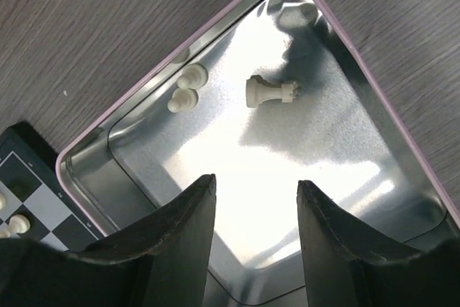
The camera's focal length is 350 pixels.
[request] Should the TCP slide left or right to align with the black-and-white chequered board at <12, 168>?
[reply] left
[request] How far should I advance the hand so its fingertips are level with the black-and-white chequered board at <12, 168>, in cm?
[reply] approx. 7.3cm
